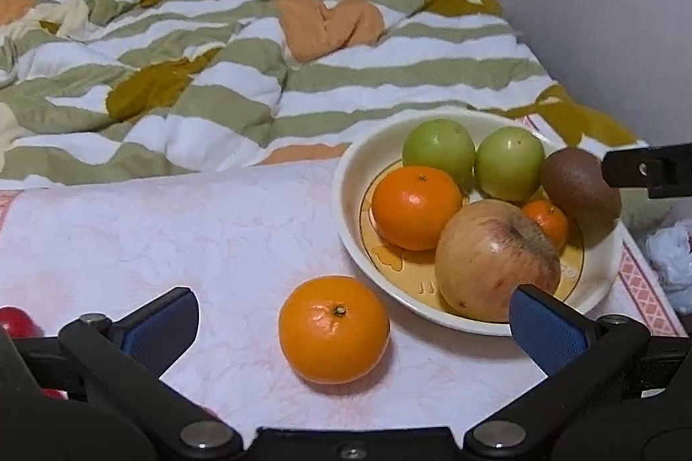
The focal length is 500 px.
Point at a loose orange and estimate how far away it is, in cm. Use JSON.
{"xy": [334, 328], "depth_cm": 23.8}
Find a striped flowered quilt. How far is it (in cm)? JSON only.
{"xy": [154, 74], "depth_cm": 74.2}
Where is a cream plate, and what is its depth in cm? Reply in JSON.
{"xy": [354, 181], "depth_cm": 34.4}
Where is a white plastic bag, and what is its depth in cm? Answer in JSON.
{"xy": [683, 263], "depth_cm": 67.8}
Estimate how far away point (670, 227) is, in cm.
73.4
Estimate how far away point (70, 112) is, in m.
0.690
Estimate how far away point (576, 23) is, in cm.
98.3
